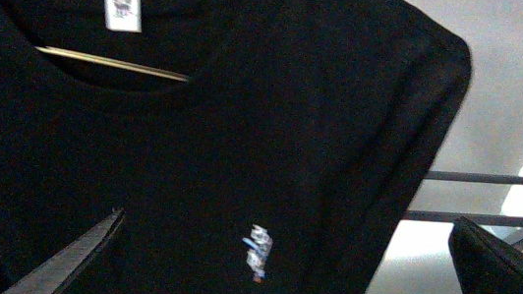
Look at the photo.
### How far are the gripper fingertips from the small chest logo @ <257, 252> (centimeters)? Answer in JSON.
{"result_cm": 18.8}

